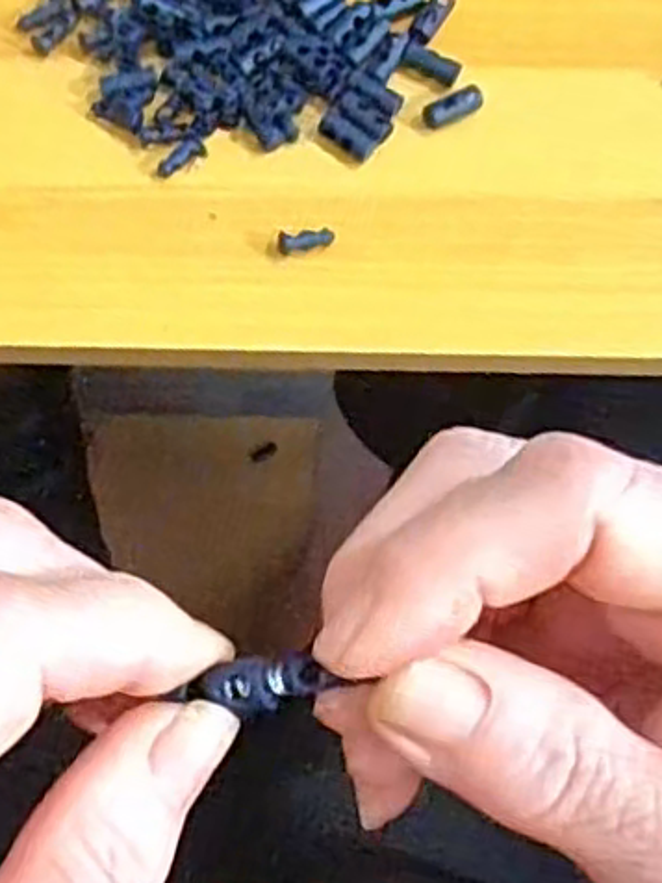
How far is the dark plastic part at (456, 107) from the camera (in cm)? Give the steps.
Edge pixels: (422, 122), (482, 93)
Actual span ~ 2.1 cm
Span in the image = sqrt((482 - 422)**2 + (122 - 93)**2) = 67 px
Focal length ~ 1100 px
Distance = focal length * actual span / span in the image = 1100 * 2.1 / 67 = 34.5 cm
